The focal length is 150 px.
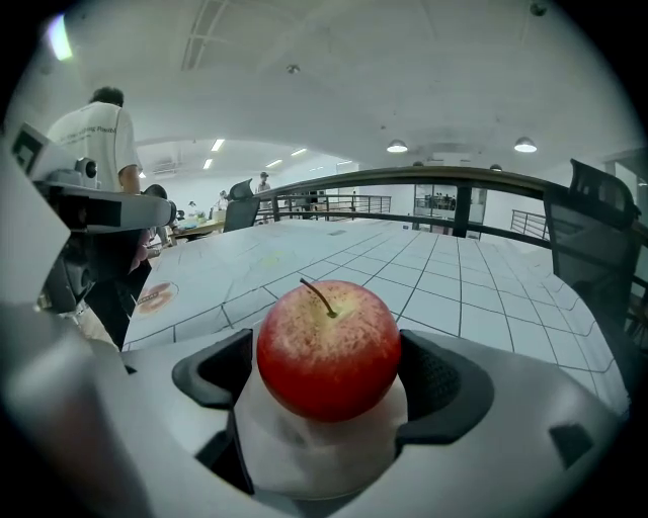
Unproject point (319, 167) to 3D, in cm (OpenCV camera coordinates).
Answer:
(-13.6, -307.4, 485.4)

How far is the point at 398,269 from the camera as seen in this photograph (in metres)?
0.259

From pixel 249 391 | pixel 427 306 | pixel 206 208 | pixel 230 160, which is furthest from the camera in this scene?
pixel 206 208

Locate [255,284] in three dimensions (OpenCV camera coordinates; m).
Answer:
(-0.111, 0.048, 0.237)

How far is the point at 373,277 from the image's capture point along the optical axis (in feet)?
0.788

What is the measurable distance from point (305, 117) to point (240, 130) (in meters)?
1.410

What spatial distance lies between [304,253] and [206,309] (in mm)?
238

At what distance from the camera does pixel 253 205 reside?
119.4 centimetres

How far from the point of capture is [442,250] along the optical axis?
33.7cm

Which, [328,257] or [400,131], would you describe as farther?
[400,131]

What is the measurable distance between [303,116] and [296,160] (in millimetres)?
2655

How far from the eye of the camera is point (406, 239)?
43.6 cm

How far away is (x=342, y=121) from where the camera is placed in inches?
123.97

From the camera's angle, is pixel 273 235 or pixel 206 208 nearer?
pixel 273 235

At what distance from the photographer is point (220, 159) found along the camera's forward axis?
181.22 inches

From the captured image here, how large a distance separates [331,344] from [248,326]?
0.426 ft

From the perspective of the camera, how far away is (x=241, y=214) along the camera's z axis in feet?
4.104
